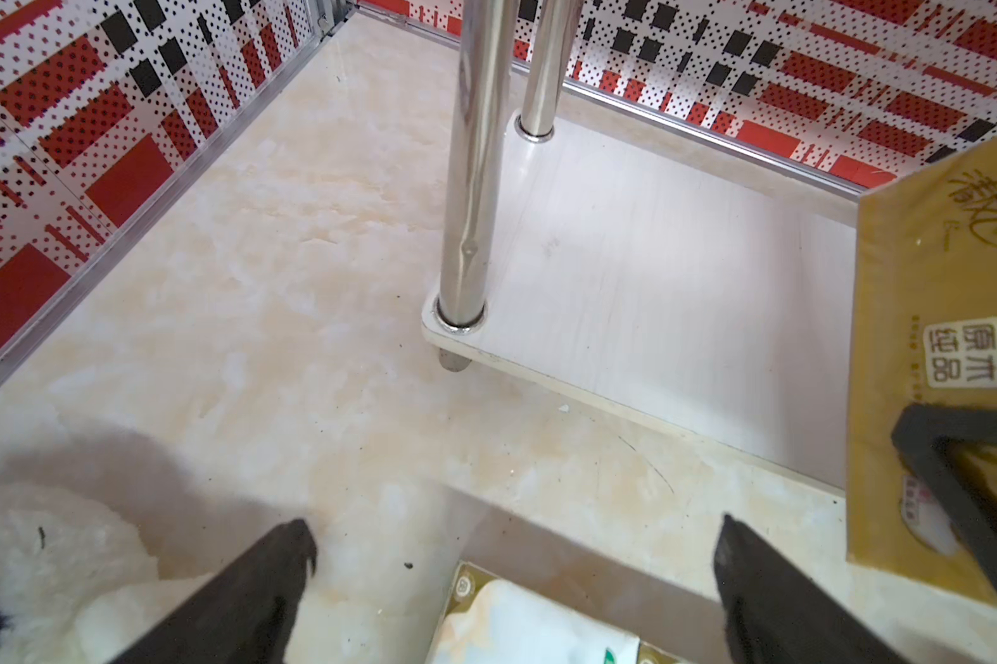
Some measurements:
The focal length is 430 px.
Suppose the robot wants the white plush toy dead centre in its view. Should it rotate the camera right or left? left
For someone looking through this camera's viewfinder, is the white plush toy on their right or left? left
